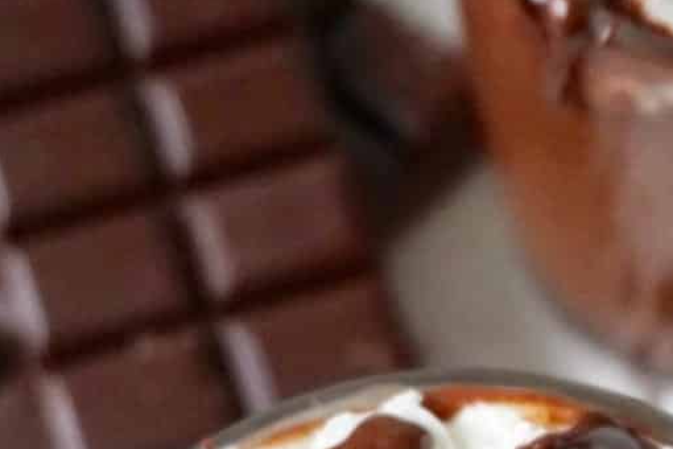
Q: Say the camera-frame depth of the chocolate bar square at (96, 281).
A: ~36.0 cm
